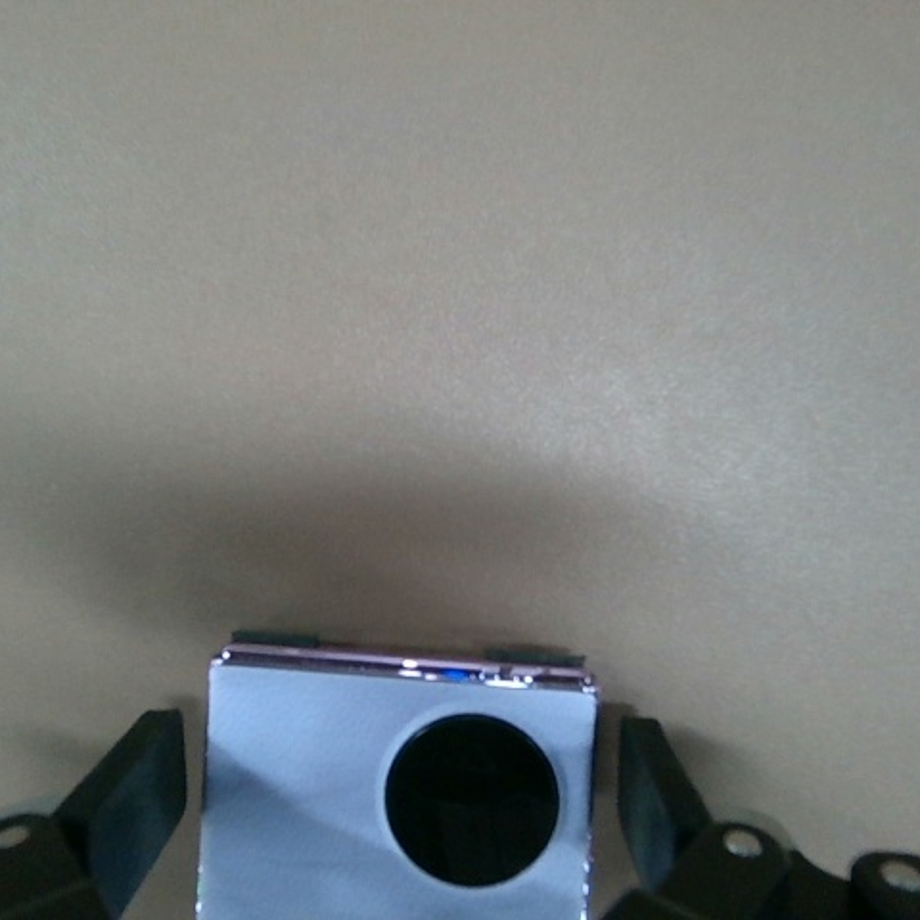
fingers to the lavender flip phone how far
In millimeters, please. Around 27 millimetres.
